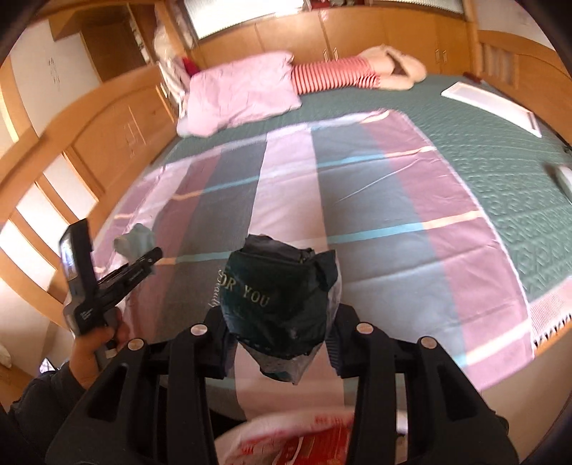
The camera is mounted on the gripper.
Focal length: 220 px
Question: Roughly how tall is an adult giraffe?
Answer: An adult giraffe is roughly 4 to 6 metres tall.

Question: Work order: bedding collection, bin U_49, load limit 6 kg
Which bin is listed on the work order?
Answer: U_49

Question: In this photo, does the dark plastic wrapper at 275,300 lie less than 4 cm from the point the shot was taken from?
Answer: no

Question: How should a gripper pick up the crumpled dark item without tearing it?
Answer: Close the jaws gently around its bunched middle and lift it slowly.

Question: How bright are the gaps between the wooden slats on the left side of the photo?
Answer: They are very bright and look almost white.

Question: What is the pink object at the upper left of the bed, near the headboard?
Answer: A pillow

